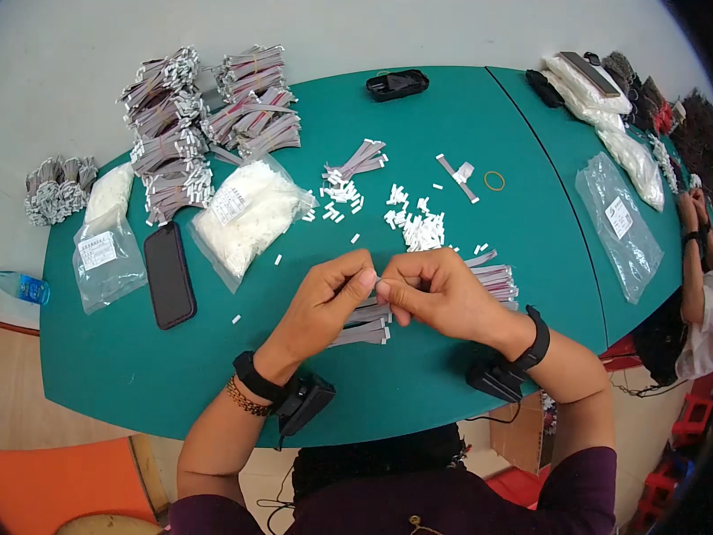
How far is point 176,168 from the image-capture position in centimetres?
34.9

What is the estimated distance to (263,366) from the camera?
22.5 cm

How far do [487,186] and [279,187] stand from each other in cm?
29.8

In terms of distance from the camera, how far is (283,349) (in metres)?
0.22

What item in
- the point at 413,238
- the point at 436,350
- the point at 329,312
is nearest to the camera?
the point at 329,312

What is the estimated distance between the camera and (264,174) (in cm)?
35.4

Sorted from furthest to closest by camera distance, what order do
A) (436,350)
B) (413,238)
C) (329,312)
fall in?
(413,238), (436,350), (329,312)

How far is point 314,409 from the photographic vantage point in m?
0.25

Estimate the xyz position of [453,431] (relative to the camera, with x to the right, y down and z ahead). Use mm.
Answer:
(192, 310, 431)

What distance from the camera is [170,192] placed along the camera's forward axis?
0.33 meters

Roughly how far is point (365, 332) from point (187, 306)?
24.3 cm

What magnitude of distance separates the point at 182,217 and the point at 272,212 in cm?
16.2

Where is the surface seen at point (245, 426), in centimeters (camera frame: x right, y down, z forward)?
(-10.8, 16.2, 22.6)

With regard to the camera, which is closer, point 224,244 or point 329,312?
point 329,312

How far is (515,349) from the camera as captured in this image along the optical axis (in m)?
0.21

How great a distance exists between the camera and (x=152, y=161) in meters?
0.31

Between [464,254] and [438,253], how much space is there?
0.13 m

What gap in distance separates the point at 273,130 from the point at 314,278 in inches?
10.46

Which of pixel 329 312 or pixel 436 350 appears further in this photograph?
pixel 436 350

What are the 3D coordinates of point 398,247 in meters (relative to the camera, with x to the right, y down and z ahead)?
(0.053, -0.025, 0.341)

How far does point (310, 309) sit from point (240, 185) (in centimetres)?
23.0

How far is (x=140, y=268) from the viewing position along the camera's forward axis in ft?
1.14
